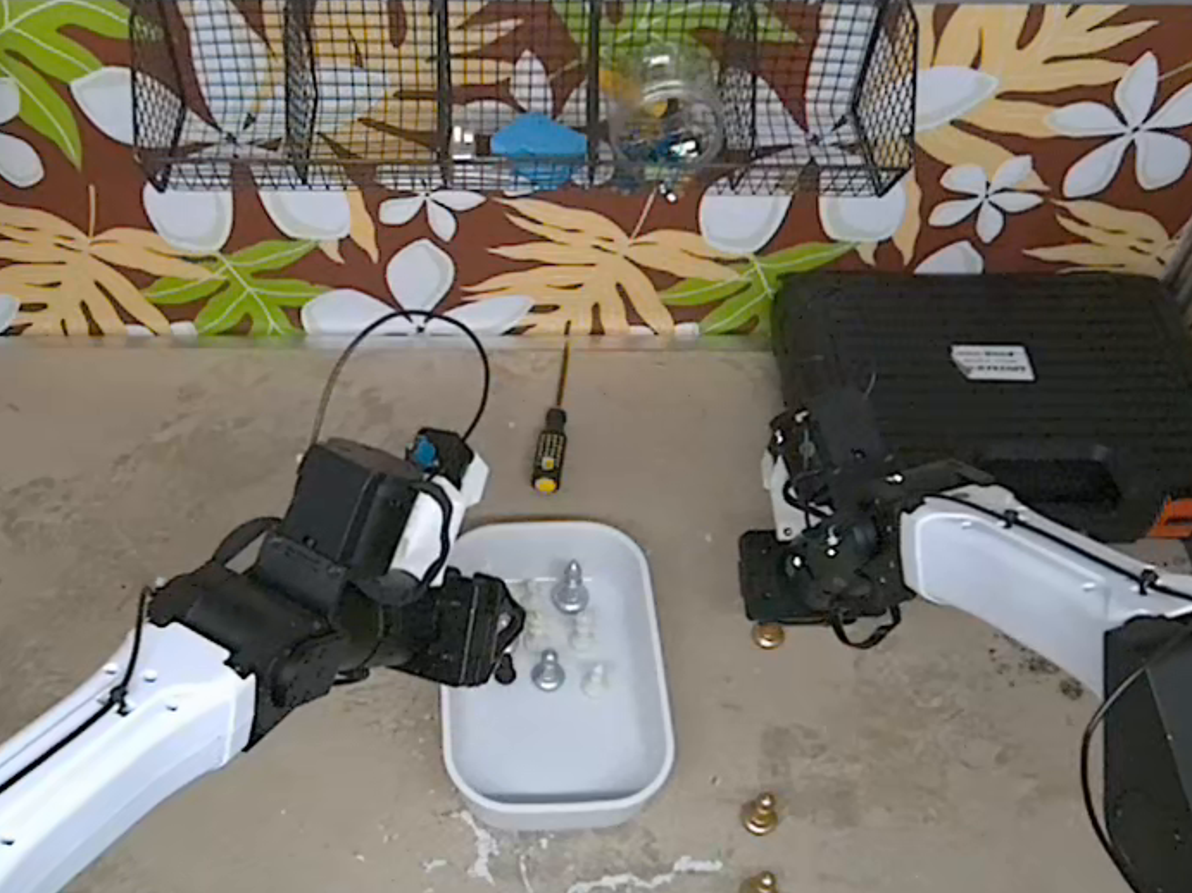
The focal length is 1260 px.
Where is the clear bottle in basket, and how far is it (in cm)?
(666, 87), 93.2 cm
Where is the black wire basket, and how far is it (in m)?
(376, 52), 0.995 m
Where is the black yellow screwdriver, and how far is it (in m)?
(549, 474), 1.112 m
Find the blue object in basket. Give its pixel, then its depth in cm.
(540, 149), 97.5 cm
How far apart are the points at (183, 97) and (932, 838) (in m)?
0.813
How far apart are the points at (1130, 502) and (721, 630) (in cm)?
35.2
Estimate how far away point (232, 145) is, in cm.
110.5
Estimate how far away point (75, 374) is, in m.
1.248
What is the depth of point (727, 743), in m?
0.974
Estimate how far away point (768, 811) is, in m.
0.915
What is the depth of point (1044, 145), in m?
1.104
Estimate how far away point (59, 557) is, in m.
1.082
